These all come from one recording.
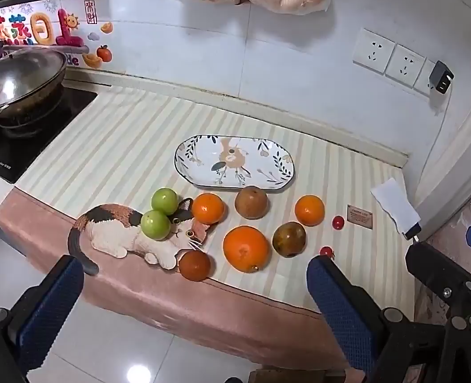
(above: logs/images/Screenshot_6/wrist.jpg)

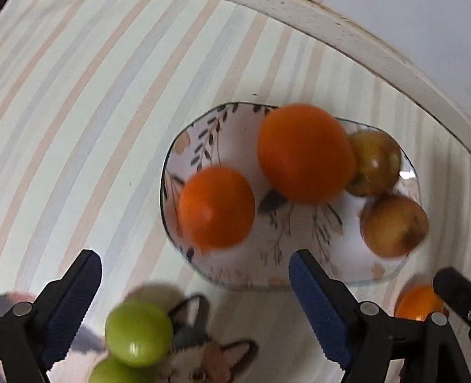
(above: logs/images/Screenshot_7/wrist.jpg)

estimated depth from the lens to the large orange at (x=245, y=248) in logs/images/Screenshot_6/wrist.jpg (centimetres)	45.5
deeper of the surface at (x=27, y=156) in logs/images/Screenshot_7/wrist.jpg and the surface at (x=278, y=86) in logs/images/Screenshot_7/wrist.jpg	surface at (x=278, y=86) in logs/images/Screenshot_7/wrist.jpg
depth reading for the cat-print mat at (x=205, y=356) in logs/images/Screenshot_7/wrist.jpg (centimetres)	21.9
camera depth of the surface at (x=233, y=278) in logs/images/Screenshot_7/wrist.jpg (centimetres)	21.1
